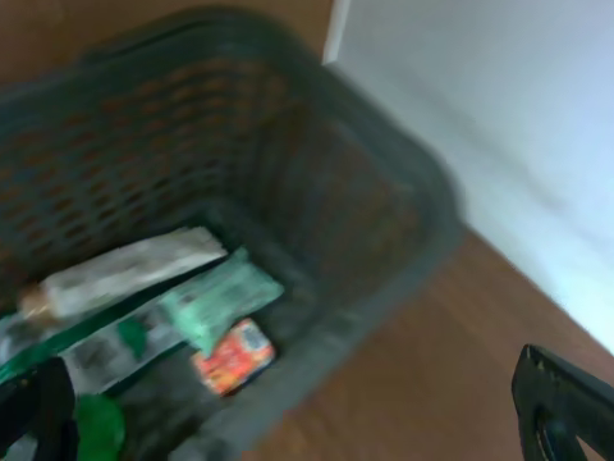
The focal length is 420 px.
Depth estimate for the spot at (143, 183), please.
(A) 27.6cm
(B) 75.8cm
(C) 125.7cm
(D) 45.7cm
D
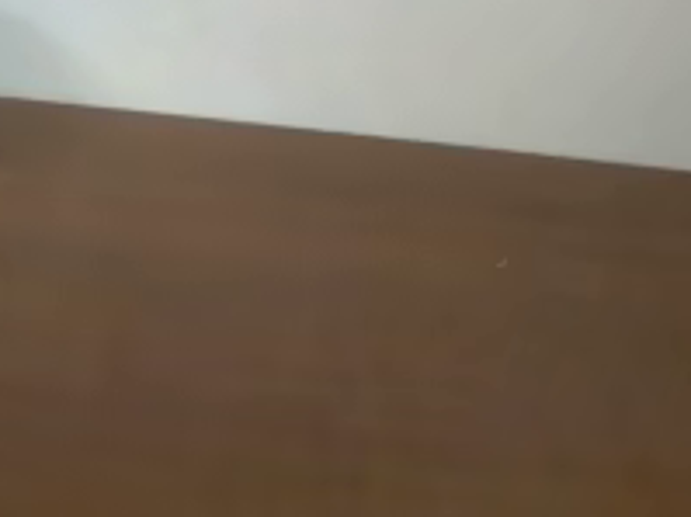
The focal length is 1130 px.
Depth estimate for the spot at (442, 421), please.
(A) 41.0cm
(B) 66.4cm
A
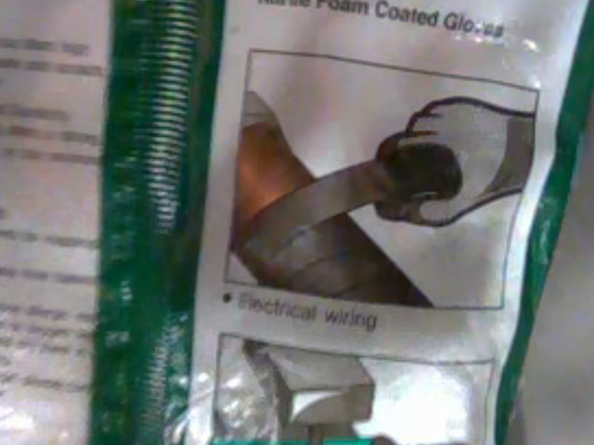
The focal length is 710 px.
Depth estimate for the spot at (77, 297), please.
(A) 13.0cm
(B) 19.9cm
A
